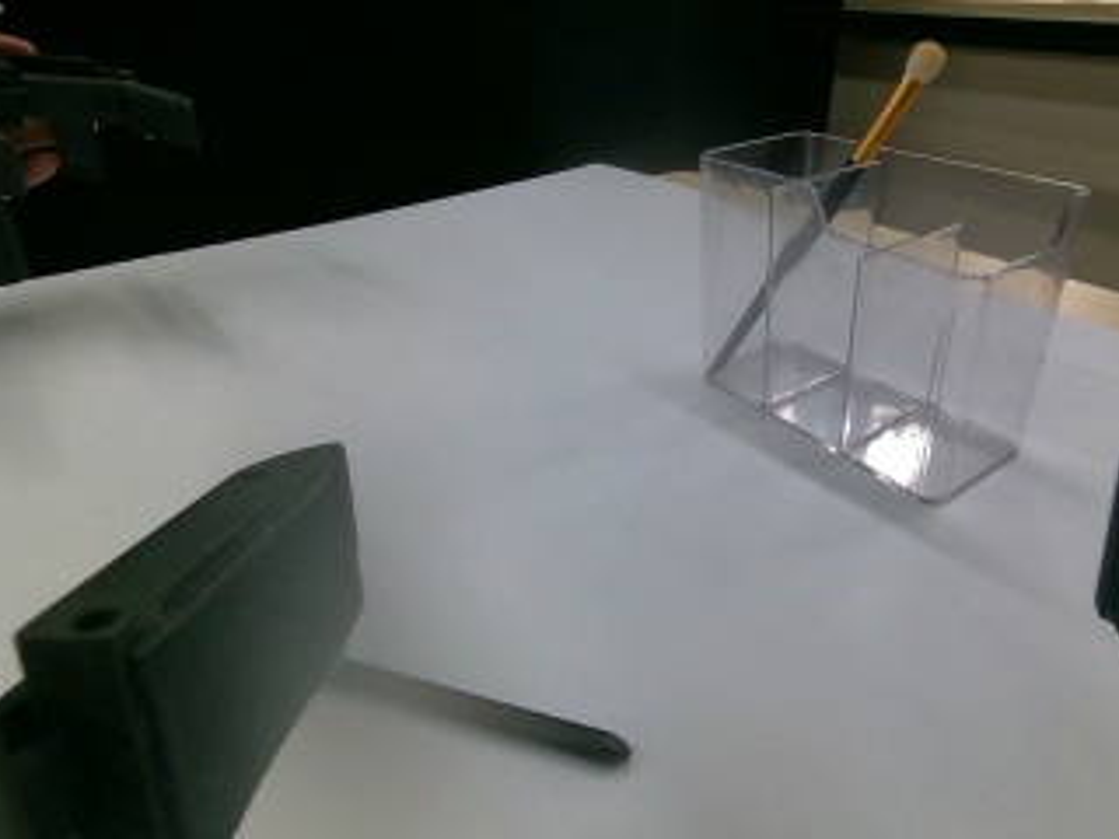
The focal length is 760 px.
The box seen at (893,312) is roughly 5in across.
The depth at the box seen at (893,312) is 10in.
